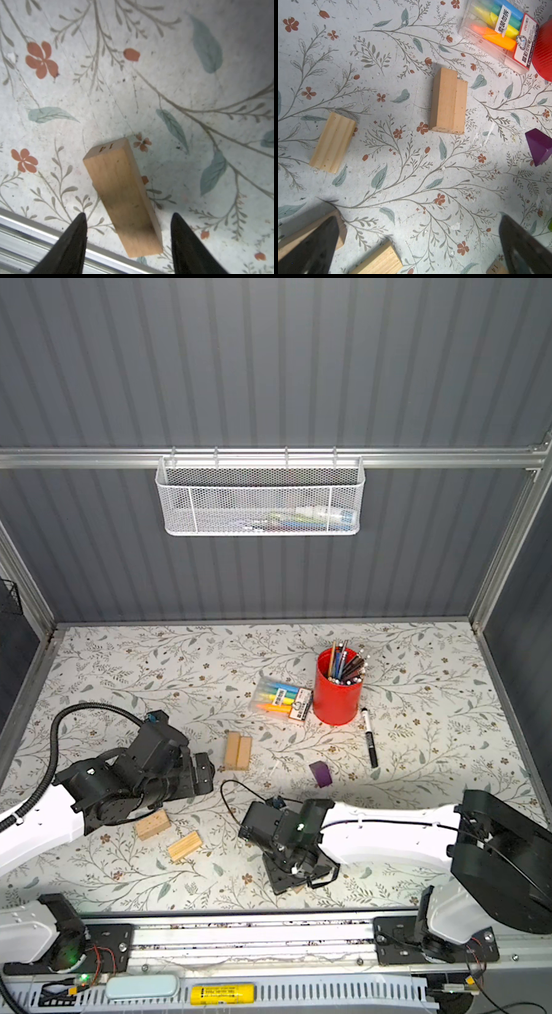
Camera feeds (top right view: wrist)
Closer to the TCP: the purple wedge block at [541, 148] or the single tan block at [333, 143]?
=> single tan block
